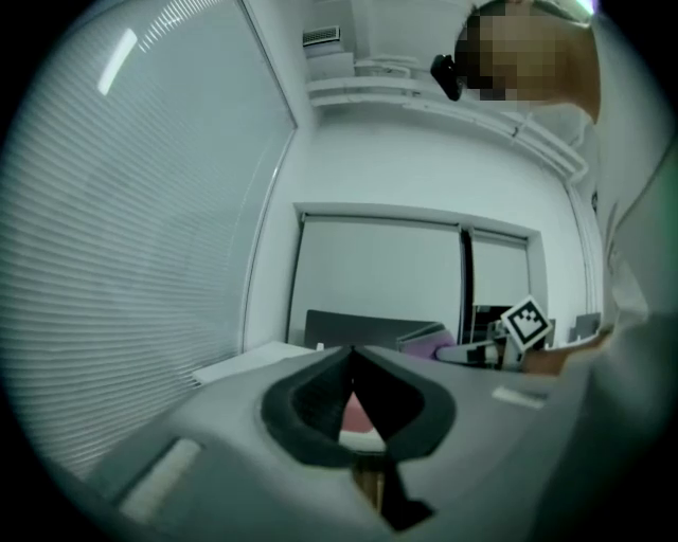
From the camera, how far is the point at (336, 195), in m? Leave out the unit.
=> 1.18
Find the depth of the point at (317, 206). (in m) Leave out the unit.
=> 1.23
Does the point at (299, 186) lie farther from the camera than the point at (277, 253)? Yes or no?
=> Yes.
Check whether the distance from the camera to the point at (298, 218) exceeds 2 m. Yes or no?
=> No.
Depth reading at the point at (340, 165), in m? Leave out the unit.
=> 1.25
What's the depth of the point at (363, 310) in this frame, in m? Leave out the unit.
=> 1.12
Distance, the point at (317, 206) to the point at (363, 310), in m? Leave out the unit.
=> 0.89
